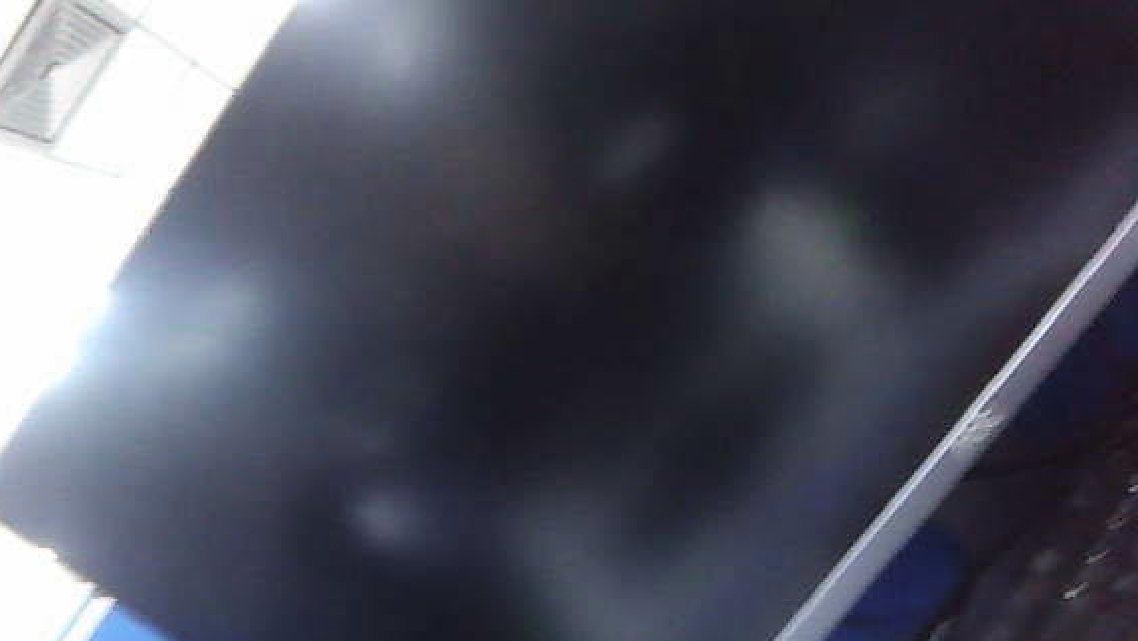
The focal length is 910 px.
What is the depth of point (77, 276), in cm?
420.1
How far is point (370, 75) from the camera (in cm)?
39.7
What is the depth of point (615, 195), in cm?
40.5
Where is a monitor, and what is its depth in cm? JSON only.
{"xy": [613, 383], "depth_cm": 41.9}
